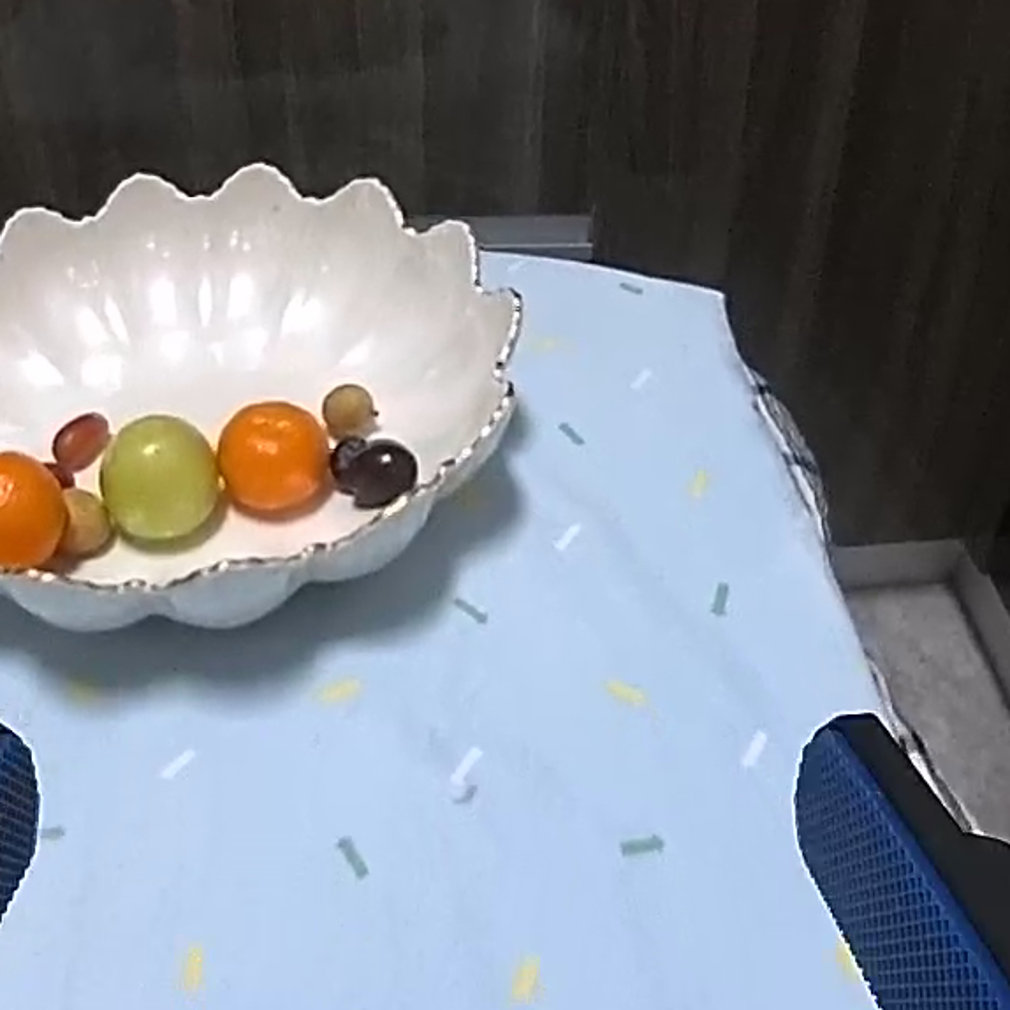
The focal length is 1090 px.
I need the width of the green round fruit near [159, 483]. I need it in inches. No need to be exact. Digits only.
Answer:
2
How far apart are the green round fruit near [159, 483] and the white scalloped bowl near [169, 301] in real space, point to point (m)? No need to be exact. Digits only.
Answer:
0.16
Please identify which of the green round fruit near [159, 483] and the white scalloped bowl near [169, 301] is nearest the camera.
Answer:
green round fruit
